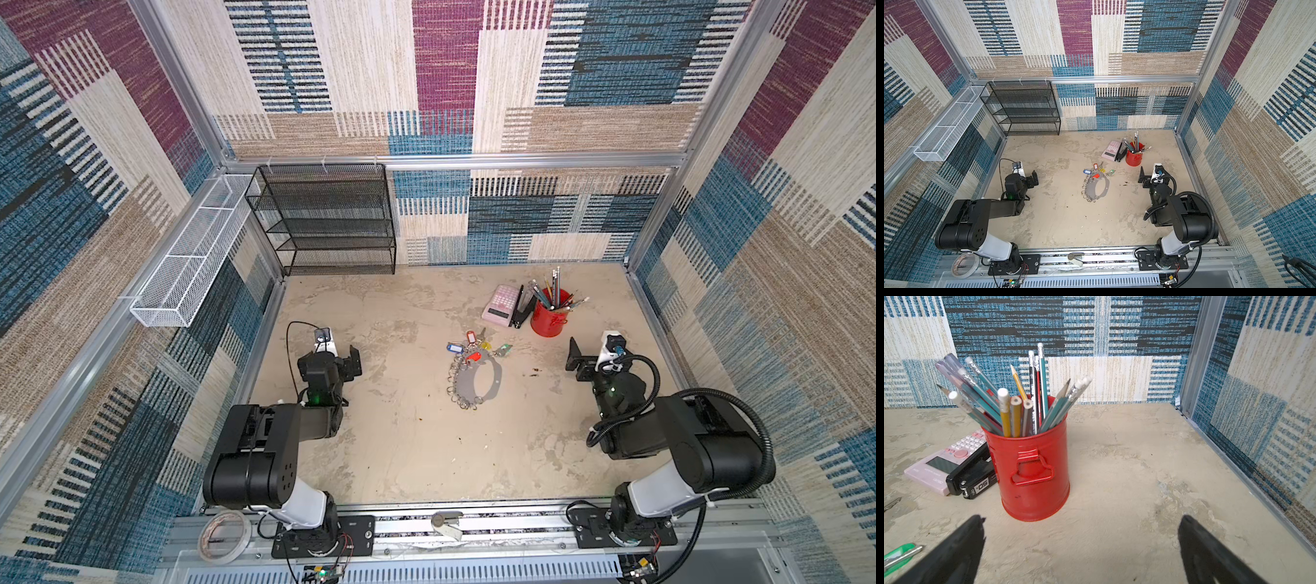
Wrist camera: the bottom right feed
Along where the gripper points, the separation between its tips and the black stapler at (974,480) is 0.13 meters.
The lateral correction needed for the black stapler at (974,480) is to the left.
The side of the gripper that the pink calculator at (940,463) is on is the left.
Along the gripper's pointing direction, the glossy red tin pot at (1035,468) lies ahead of the fingertips by 0.10 meters.
